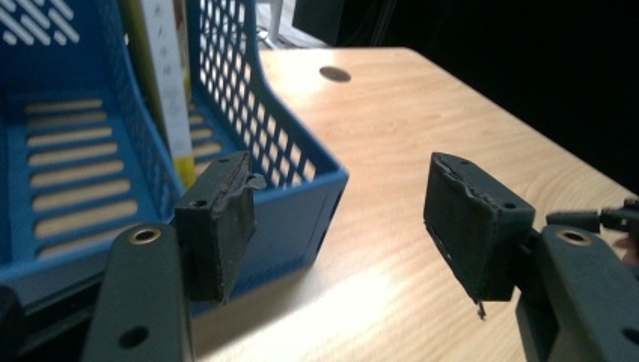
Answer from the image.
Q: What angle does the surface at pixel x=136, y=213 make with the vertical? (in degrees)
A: 90°
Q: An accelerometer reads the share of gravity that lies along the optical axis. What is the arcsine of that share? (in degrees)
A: 41°
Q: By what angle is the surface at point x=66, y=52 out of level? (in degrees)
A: 89°
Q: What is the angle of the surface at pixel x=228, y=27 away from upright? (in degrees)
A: 1°
